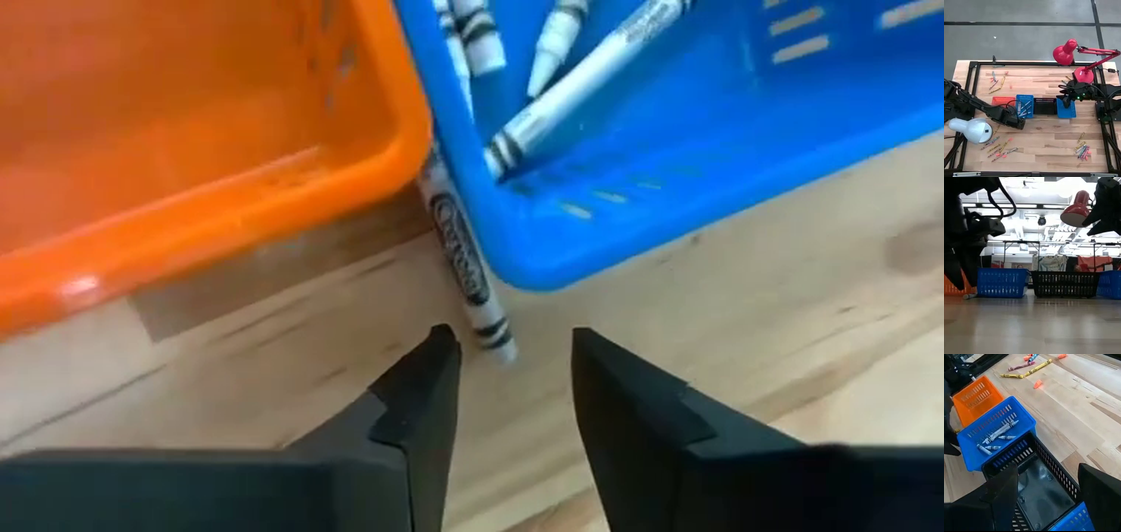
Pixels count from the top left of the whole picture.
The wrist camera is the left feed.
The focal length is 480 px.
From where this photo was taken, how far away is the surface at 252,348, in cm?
11.6 cm

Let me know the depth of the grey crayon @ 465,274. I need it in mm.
118 mm

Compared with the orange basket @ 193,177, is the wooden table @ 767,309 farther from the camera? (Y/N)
Y

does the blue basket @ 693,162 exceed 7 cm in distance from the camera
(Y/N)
Y

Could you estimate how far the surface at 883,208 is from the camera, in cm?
15.6 cm

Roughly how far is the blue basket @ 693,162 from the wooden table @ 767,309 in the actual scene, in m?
0.085 m

